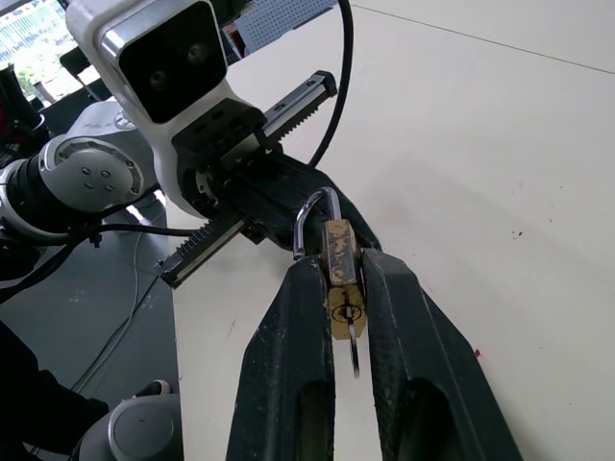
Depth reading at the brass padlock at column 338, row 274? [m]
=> 0.092 metres
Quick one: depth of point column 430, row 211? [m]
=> 0.261 metres
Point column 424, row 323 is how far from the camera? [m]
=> 0.068 metres
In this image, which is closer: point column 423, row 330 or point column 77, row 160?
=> point column 423, row 330
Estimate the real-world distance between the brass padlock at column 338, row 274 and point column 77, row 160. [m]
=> 0.209 metres
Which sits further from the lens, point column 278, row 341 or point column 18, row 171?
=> point column 18, row 171
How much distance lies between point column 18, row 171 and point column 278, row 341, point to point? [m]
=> 0.262 metres
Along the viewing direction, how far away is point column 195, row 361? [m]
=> 0.250 metres
